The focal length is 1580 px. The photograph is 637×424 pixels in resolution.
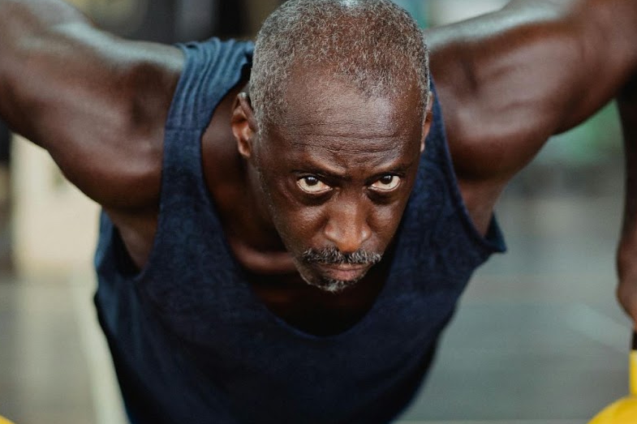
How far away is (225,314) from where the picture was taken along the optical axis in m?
2.22

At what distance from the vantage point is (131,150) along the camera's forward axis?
2109mm

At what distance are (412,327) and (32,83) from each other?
2.14ft

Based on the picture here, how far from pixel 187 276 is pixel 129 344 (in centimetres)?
42

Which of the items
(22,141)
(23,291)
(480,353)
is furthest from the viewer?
(22,141)

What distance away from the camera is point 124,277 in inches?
95.9

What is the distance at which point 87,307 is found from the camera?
5560 millimetres

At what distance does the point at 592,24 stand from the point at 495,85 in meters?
0.20

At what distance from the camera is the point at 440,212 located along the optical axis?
215 cm

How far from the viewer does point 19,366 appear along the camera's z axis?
4.17 m

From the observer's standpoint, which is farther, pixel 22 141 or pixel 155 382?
pixel 22 141

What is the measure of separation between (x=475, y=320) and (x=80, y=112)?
3266 mm

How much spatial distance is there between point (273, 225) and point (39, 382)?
6.63ft

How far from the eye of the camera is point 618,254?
242 cm

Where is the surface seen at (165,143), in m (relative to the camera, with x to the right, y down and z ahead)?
(-0.20, -0.09, 2.08)

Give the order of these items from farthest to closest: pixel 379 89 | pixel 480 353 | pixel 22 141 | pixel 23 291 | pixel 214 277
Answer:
pixel 22 141, pixel 23 291, pixel 480 353, pixel 214 277, pixel 379 89

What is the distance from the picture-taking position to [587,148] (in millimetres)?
12505

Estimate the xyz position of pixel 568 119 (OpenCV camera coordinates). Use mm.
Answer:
(361, -133, 2285)

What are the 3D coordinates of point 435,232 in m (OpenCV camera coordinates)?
(0.16, 0.03, 2.18)

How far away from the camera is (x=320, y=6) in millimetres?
1849

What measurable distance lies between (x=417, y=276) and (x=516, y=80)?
31cm

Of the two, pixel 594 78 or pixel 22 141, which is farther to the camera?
pixel 22 141

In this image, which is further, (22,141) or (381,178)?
(22,141)
